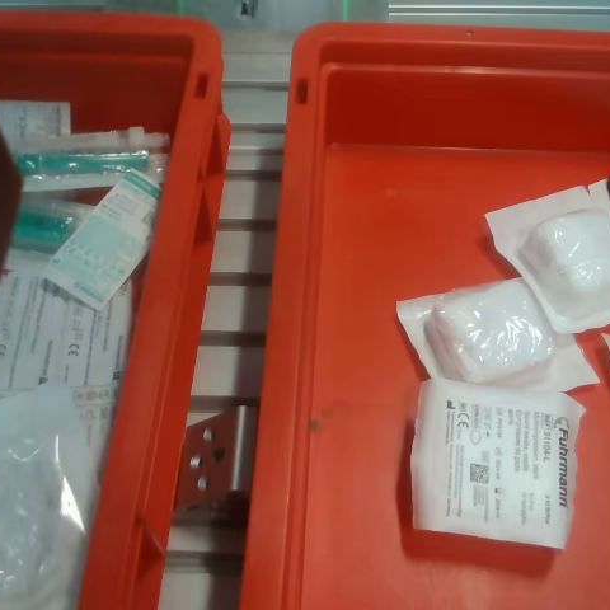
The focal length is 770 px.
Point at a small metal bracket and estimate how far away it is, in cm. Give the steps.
Pixel: (220, 444)
Edge pixels: (212, 500), (220, 414)
Size in pixels = sqrt((220 - 212)^2 + (500 - 414)^2) = 86 px
Real size: about 4.0 cm
Depth = focal length * real size / size in pixels = 770 * 4.0 / 86 = 35.8 cm
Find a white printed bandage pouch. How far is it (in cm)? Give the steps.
Pixel: (493, 463)
Edge pixels: (412, 454), (575, 472)
Size in pixels = sqrt((575 - 412)^2 + (472 - 454)^2) = 164 px
Real size: about 7.3 cm
Depth = focal length * real size / size in pixels = 770 * 7.3 / 164 = 34.3 cm
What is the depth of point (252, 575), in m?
0.285
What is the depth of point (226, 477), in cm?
34.8
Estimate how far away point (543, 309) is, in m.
0.416
